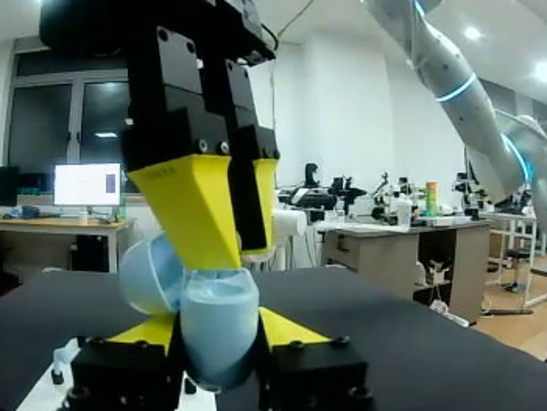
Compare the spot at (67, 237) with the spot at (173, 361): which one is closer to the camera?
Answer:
The spot at (173, 361).
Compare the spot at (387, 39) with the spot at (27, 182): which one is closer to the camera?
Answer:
The spot at (27, 182).
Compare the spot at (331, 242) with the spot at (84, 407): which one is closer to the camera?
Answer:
The spot at (84, 407).
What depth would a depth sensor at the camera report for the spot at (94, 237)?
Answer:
Approximately 1.96 m.
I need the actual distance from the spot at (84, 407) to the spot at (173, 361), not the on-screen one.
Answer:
Approximately 0.03 m.
